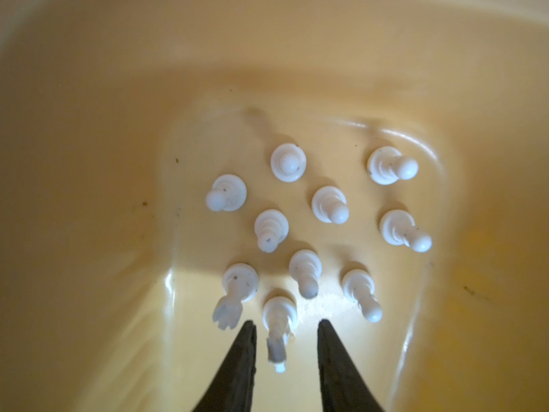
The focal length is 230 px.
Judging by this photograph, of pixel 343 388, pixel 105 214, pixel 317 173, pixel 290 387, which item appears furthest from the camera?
pixel 290 387

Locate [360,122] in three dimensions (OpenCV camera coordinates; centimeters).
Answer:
(3.8, -3.4, 9.8)

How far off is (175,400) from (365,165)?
15.8 centimetres

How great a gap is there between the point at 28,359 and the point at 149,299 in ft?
0.16

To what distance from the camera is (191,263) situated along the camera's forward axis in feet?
0.39

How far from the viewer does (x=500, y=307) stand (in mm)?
83

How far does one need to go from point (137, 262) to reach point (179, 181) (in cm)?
3.8

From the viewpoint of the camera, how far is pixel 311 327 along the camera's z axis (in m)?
0.12

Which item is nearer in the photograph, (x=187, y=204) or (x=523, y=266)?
(x=523, y=266)

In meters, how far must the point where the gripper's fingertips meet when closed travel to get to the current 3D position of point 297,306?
0.03

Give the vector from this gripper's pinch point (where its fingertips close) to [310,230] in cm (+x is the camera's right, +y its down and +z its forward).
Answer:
(1.3, -3.8, 1.6)

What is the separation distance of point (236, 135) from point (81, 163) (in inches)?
2.14

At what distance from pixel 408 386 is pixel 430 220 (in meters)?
0.09

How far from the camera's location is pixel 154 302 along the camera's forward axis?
0.388ft

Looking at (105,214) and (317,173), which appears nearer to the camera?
(105,214)

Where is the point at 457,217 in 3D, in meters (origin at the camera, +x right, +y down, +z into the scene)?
(0.085, 0.005, 0.102)

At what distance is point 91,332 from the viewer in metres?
0.09

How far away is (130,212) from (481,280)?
14.5 centimetres

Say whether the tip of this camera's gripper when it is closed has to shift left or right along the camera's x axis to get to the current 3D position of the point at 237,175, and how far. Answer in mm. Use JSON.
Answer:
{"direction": "left", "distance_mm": 22}

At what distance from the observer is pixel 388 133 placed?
0.10 metres

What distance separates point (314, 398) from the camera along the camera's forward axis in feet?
0.43

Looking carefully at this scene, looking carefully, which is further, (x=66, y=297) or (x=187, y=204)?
(x=187, y=204)

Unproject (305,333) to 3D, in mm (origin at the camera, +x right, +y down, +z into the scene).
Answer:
(17, 64, 123)

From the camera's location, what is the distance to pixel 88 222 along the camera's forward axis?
78 millimetres

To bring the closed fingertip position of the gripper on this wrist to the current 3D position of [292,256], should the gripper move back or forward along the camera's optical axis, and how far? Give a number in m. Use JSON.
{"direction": "forward", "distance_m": 0.019}

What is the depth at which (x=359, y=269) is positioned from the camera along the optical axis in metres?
0.11

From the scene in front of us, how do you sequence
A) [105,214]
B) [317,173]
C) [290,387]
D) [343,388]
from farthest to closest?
1. [290,387]
2. [317,173]
3. [105,214]
4. [343,388]
